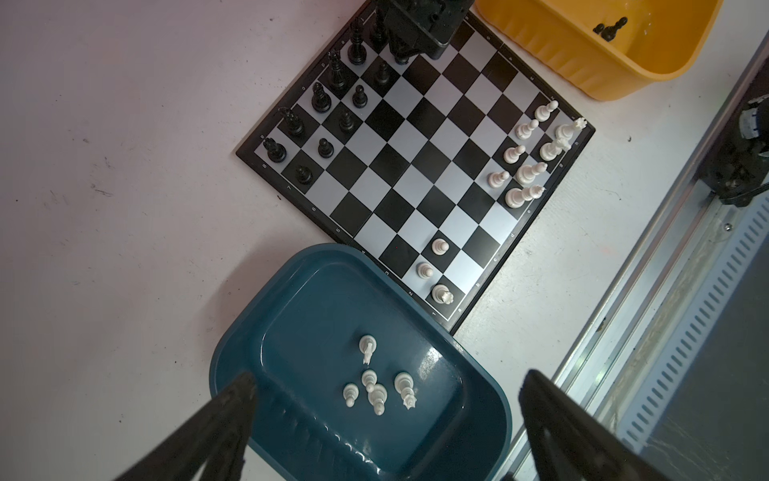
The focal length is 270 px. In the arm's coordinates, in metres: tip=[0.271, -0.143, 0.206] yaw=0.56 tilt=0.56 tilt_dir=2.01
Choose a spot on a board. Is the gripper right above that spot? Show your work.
Board: at (399, 191)
Spot straight below the gripper: (369, 305)
Offset right in the image ≈ 0.030 m
Offset up in the image ≈ 0.112 m
Image right, in the arm's axes = (cos(yaw), sin(yaw)) = (cos(0.56), sin(0.56)) = (0.847, 0.531)
Image up, in the arm's axes = (-sin(yaw), cos(yaw)) = (-0.531, 0.847)
Move = offset right × image right + offset up × image up = 0.030 × (0.847, 0.531) + 0.112 × (-0.531, 0.847) = (-0.034, 0.111) m
Target = tip + move = (0.271, -0.143) + (-0.034, 0.111) = (0.237, -0.032) m
Distance to move = √((-0.034)² + 0.111²) = 0.116 m
Lined up (within 0.02 m)? 0.116 ≥ 0.02, so no
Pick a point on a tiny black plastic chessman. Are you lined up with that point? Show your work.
Tiny black plastic chessman: at (321, 101)
Spot straight below the gripper: (369, 305)
Offset right in the image ≈ -0.050 m
Offset up in the image ≈ 0.194 m
Image right, in the arm's axes = (cos(yaw), sin(yaw)) = (cos(0.56), sin(0.56)) = (0.847, 0.531)
Image up, in the arm's axes = (-sin(yaw), cos(yaw)) = (-0.531, 0.847)
Move = offset right × image right + offset up × image up = -0.050 × (0.847, 0.531) + 0.194 × (-0.531, 0.847) = (-0.145, 0.138) m
Target = tip + move = (0.271, -0.143) + (-0.145, 0.138) = (0.126, -0.005) m
Distance to move = √((-0.145)² + 0.138²) = 0.200 m
Lined up (within 0.02 m)? 0.200 ≥ 0.02, so no
